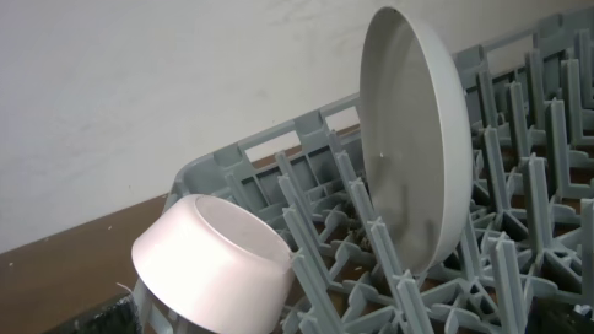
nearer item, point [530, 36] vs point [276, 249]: point [276, 249]
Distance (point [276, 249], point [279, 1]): 0.383 metres
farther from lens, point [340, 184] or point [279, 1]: point [279, 1]
